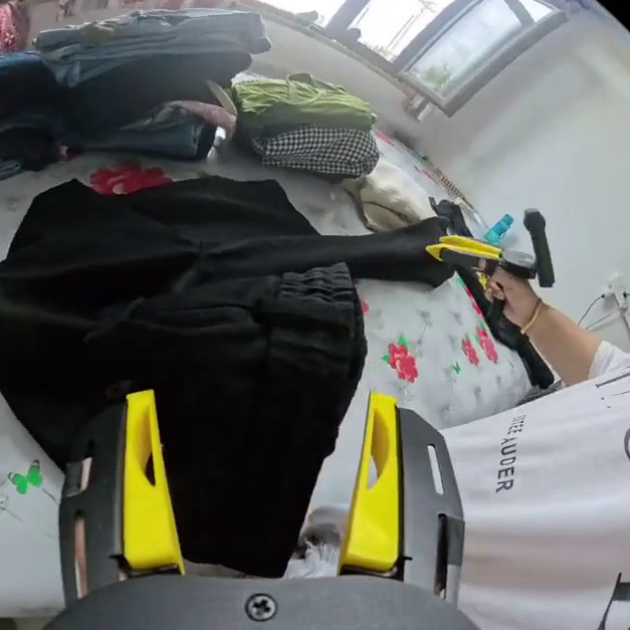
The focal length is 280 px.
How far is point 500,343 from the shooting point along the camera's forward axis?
96.3cm

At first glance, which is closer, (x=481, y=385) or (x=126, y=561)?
(x=126, y=561)

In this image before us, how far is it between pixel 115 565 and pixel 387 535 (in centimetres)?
8.2

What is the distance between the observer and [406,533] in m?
0.068

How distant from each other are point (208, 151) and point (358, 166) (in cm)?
33.4

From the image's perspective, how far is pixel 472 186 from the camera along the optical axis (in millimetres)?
1817

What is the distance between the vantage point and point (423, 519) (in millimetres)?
73

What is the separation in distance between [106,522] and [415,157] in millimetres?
2299

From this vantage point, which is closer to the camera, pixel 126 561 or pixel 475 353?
pixel 126 561

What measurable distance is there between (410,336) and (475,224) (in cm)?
146.3

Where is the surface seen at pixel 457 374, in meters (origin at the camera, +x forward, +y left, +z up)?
(0.629, -0.345, -0.124)

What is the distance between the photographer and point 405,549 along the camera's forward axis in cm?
6.3

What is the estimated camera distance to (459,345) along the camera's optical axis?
2.330 ft

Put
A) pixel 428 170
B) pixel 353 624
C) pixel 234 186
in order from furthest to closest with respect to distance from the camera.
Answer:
1. pixel 428 170
2. pixel 234 186
3. pixel 353 624

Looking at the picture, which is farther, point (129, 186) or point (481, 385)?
point (481, 385)

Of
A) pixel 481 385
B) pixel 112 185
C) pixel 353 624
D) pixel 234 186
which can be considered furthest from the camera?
pixel 481 385

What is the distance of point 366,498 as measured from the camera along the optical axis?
0.079 meters

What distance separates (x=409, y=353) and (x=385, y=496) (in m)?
0.487

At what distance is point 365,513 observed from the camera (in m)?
0.074

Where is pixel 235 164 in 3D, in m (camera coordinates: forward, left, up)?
(0.565, 0.156, 0.333)

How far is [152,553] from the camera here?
49 millimetres

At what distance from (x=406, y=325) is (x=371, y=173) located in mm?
410

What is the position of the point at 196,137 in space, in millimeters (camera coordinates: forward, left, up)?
(420, 184, 318)
